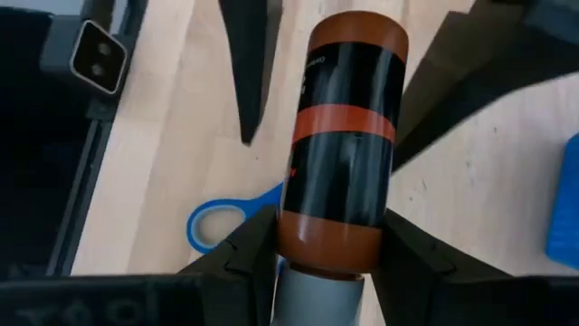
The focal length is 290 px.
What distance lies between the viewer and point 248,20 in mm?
85

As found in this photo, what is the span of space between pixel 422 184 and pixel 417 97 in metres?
0.125

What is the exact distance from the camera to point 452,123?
0.095 metres

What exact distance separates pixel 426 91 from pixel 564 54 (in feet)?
0.118

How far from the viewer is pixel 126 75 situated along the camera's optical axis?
0.248m

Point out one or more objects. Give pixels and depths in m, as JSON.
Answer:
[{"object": "paint bottle", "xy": [344, 136], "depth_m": 0.075}, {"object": "grey cap", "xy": [318, 299], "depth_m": 0.070}]

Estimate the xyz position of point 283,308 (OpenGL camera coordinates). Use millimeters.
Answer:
(-2, -36, -73)

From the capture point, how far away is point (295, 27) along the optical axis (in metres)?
0.245

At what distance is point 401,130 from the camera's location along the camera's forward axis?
4.21 inches

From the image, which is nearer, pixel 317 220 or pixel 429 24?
pixel 317 220

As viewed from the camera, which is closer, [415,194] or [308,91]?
[308,91]

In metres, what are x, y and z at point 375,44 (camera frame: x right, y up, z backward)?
(0.023, 0.033, -0.080)

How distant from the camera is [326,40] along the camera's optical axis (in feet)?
0.273

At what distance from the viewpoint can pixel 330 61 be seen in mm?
81

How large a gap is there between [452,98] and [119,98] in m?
0.251

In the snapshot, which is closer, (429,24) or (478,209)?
(478,209)

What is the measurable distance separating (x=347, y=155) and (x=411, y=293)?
0.036 metres

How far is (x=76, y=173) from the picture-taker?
0.237 meters
